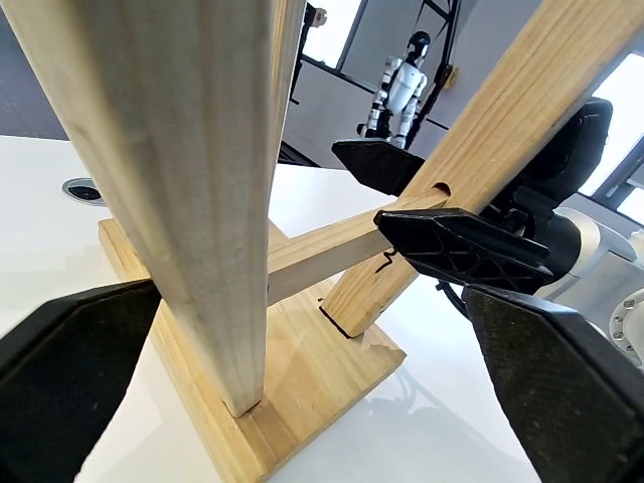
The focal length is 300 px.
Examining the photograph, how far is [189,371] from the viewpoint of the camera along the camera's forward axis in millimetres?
186

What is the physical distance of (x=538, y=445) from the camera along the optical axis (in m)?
0.06

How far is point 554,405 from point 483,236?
8.5 cm

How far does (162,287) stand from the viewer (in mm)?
82

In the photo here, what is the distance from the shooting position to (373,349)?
0.836 ft

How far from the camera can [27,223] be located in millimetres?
260

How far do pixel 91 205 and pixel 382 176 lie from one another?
0.991 ft

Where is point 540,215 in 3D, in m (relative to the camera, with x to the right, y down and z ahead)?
(0.119, -0.026, 0.166)

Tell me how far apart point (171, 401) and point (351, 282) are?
14.4 cm

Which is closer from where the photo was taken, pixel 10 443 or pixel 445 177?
pixel 10 443

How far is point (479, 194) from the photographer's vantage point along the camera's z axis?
15.2 centimetres

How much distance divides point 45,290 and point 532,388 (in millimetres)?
289

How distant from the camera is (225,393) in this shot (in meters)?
0.15

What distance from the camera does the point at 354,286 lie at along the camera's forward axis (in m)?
0.23

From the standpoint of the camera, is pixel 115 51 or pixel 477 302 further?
pixel 477 302

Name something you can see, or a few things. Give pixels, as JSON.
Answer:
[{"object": "crossbar", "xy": [322, 247]}]

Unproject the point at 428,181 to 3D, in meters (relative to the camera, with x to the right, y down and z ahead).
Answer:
(0.058, -0.045, 0.168)

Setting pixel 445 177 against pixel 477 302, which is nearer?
pixel 477 302
